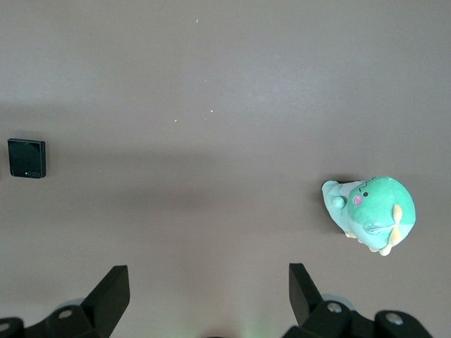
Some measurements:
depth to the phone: 59.0 cm
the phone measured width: 7.6 cm
